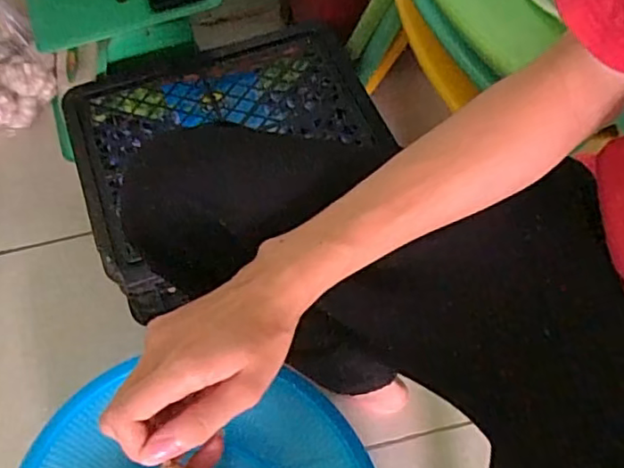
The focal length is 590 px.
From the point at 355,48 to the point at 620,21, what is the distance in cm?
58.0

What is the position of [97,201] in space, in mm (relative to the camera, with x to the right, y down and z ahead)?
(-277, -42, 734)

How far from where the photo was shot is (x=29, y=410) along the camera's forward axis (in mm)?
775

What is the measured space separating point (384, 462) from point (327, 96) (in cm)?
49.6

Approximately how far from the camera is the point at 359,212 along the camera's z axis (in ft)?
1.272

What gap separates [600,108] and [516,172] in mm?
61

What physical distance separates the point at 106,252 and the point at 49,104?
47.4 cm

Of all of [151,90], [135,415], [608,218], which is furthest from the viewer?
[151,90]

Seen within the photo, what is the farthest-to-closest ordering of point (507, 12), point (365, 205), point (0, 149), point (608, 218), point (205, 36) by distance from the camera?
point (205, 36), point (0, 149), point (507, 12), point (608, 218), point (365, 205)

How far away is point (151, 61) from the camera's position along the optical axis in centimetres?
85.0

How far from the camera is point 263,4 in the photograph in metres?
1.152

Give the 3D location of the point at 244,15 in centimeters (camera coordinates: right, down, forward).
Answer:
(-13.4, -43.2, 114.8)

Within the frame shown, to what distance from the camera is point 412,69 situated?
3.407 ft

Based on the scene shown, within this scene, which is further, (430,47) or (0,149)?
(0,149)

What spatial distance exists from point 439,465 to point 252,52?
2.034 ft

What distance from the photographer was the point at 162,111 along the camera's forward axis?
81.4 centimetres

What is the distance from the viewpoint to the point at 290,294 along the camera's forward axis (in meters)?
0.364

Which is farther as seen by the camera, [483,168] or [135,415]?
[483,168]

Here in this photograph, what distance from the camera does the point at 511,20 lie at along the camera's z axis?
58.7cm

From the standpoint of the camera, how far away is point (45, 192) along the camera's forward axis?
945 millimetres

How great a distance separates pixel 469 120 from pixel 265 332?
0.639 ft

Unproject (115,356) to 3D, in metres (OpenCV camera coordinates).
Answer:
(-0.278, 0.172, 0.814)
